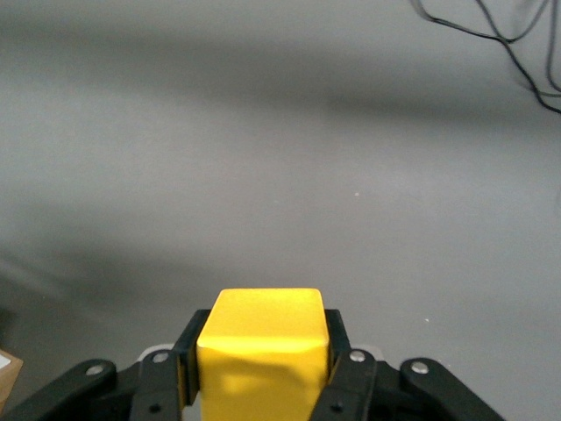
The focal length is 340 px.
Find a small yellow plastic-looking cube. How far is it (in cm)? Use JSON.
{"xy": [264, 338], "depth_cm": 12.6}
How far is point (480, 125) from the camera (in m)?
0.510
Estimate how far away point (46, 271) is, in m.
0.583
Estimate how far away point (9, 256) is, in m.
0.585
